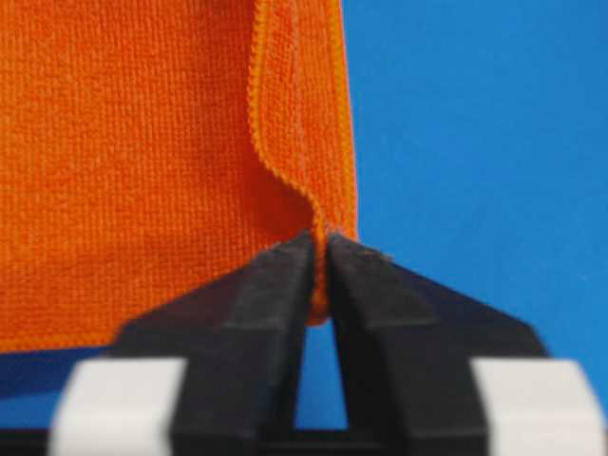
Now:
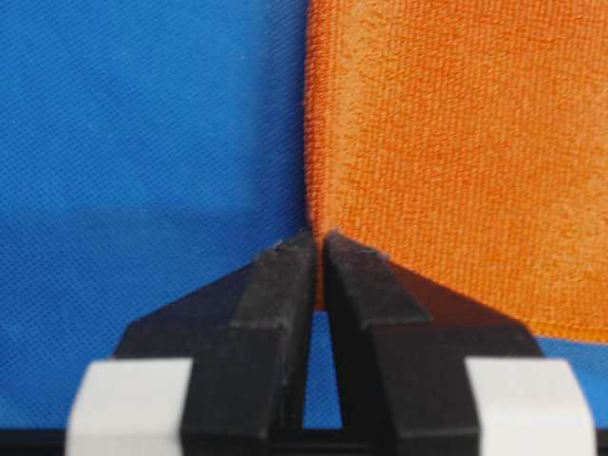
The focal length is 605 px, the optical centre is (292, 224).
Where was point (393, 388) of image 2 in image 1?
on the gripper
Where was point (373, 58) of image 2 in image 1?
out of view
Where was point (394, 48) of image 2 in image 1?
out of view
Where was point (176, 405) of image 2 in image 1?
on the gripper
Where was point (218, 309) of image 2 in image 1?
on the gripper
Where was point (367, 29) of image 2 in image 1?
out of view
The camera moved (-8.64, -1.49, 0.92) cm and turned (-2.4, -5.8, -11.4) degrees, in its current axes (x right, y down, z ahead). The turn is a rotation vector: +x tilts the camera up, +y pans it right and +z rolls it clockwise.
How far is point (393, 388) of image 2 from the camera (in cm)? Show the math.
Match in image 1: it moves with the camera, so can't triangulate
Depth by eye ≈ 6.8 cm
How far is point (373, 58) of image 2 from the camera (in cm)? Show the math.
Match in image 1: out of view, so can't triangulate
Depth by eye ≈ 16.7 cm
